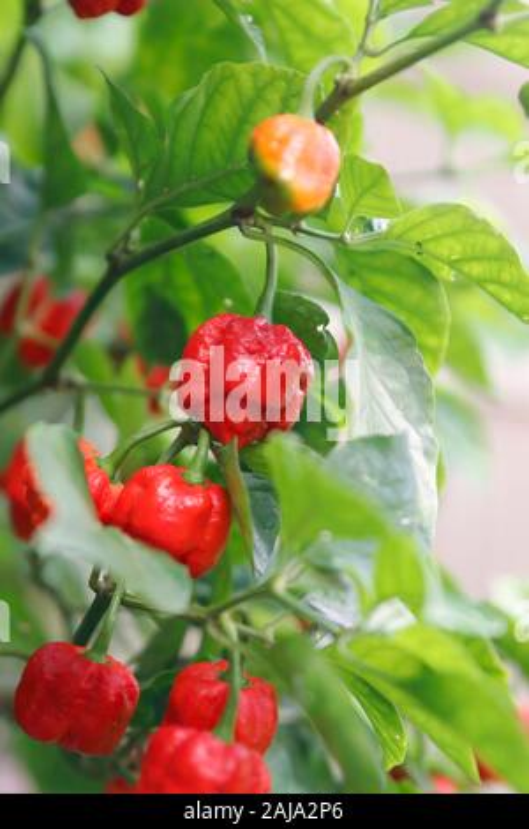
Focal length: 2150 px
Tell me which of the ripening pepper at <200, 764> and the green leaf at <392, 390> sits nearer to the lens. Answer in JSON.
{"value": "ripening pepper"}

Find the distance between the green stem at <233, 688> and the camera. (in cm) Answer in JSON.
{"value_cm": 60.0}

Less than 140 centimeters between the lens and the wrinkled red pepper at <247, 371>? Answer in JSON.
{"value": true}

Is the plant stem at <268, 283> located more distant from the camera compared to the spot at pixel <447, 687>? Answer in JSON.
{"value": true}

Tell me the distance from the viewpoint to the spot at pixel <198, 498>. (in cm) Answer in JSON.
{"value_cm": 64.0}

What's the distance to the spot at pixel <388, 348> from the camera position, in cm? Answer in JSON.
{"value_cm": 69.0}

